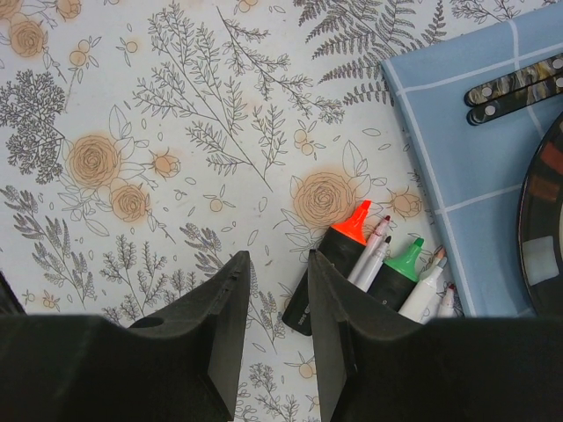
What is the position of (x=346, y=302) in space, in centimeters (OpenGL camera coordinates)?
(1.7, -2.3, -8.9)

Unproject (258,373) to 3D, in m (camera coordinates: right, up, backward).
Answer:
(-0.017, -0.113, -0.246)

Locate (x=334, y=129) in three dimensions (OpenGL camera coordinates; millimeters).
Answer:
(37, 59, -241)

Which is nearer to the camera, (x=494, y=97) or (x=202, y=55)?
(x=494, y=97)

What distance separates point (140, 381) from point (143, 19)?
27.5 cm

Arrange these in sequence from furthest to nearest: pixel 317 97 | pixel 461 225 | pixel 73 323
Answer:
1. pixel 317 97
2. pixel 461 225
3. pixel 73 323

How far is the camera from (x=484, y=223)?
0.739 feet

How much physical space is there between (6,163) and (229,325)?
264mm

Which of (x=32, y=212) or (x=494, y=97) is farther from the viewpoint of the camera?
(x=32, y=212)

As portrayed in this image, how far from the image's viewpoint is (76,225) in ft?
0.83

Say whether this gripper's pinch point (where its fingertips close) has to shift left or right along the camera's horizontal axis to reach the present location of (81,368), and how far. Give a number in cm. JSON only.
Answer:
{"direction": "left", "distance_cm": 1.8}

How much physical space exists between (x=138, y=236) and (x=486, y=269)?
0.789ft

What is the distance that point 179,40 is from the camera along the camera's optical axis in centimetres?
24.8

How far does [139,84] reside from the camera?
0.25 m

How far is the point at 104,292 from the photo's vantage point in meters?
0.25

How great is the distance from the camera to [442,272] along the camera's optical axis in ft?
0.78

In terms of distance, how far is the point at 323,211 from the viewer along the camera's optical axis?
0.793 ft

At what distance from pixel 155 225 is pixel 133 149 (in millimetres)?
58

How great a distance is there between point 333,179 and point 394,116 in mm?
60

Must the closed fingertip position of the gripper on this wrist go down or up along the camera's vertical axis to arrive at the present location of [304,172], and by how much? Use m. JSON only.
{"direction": "up", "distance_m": 0.049}

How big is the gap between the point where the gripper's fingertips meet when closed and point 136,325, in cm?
8.2

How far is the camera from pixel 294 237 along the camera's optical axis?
0.24 m

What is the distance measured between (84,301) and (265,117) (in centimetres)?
19.0

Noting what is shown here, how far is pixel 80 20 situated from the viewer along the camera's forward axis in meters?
0.25

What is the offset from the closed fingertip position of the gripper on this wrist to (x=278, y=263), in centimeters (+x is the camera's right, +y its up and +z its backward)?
(-0.1, -1.5, -9.5)

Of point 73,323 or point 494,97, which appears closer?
point 73,323

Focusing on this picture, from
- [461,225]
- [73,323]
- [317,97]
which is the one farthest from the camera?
[317,97]
